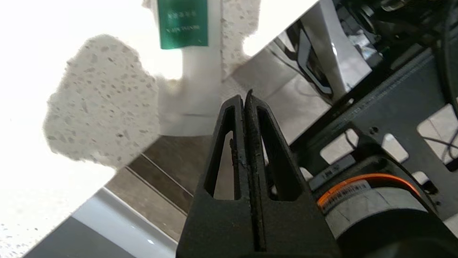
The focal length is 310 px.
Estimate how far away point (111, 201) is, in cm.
54.6
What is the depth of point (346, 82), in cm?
82.8
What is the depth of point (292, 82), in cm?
106.6
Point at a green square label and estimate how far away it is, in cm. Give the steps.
Location: (184, 8)
Endpoints: (159, 22), (207, 20)
Apparent size = √((207 - 159)² + (22 - 20)²) = 48 px
Physical size ≈ 2.6 cm
Distance from the camera = focal length · physical size / apparent size = 310 · 2.6 / 48 = 16.8 cm
